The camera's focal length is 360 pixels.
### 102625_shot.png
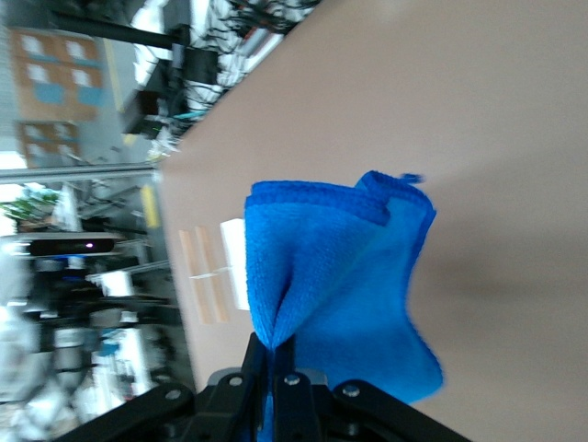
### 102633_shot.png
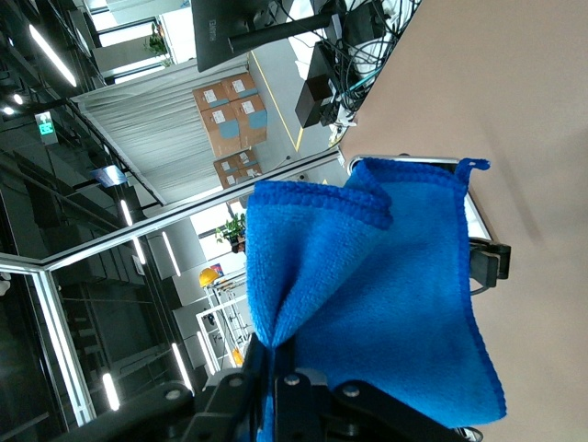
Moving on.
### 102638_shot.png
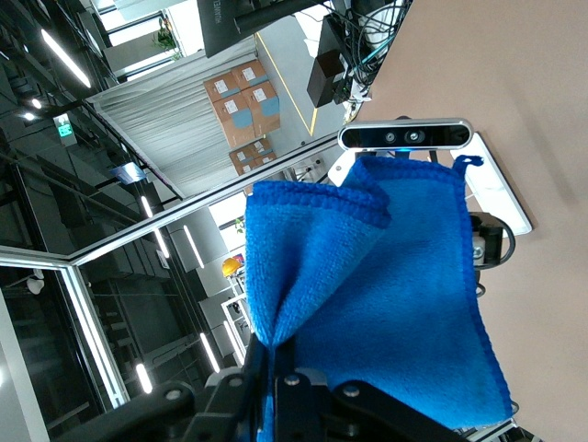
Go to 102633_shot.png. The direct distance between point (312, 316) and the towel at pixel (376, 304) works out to 3 centimeters.
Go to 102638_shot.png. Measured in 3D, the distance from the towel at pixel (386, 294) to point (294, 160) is 117 centimeters.
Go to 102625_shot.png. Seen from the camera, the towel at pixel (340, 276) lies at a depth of 15 centimeters.
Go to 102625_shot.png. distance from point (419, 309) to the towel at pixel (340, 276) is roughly 43 centimeters
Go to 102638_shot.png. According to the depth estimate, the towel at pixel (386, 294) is 16 centimeters from the camera.
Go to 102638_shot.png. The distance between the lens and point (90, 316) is 121 centimeters.
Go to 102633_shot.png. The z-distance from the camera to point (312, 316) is 16 centimeters.
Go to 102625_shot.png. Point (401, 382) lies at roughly 16 centimeters from the camera.
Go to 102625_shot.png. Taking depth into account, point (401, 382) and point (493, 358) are 37 centimeters apart.
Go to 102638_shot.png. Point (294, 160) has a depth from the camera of 131 centimeters.
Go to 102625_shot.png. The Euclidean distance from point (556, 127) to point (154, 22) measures 112 centimeters.
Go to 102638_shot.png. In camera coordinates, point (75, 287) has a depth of 121 centimeters.
